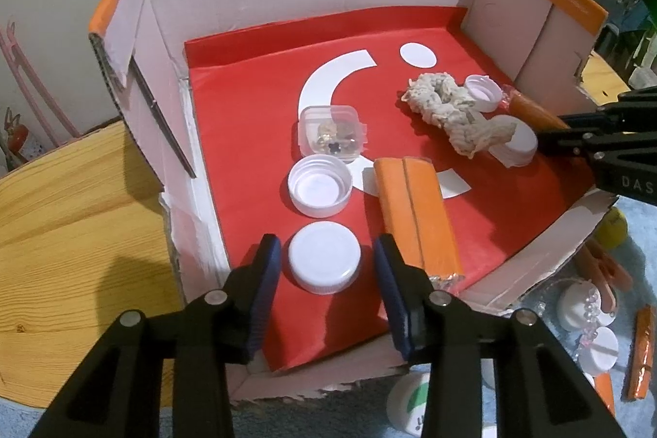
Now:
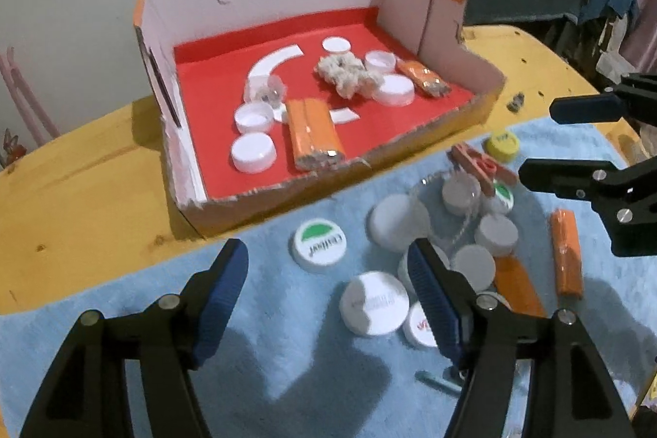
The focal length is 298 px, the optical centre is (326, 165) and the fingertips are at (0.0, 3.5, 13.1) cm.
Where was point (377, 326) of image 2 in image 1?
out of view
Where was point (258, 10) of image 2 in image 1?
out of view
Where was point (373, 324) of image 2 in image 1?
out of view
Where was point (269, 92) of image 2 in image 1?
[338, 133]
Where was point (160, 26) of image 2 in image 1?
[164, 10]
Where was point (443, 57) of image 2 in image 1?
[551, 94]
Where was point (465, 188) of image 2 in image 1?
[586, 304]
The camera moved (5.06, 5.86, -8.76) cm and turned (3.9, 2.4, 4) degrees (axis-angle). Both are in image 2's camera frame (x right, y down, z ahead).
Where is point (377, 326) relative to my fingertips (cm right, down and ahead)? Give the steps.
Match in image 1: out of view, so can't triangulate
Depth by eye ≈ 14.5 cm
Right of the camera ≈ 2.8 cm
Down from the camera ≈ 8.8 cm
From the fingertips = (right, down, depth) - fingertips = (2.8, 8.8, 14.5) - (0.0, 3.5, 13.1) = (2.8, 5.3, 1.4) cm
Between the fingers? no
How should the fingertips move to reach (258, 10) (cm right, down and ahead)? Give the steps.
Match in image 1: out of view, so can't triangulate
Depth by eye ≈ 28.5 cm
Right of the camera ≈ -7.4 cm
Down from the camera ≈ -16.7 cm
From the fingertips = (right, down, depth) - fingertips = (-7.4, -16.7, 28.5) - (0.0, 3.5, 13.1) = (-7.4, -20.2, 15.4) cm
Between the fingers? no
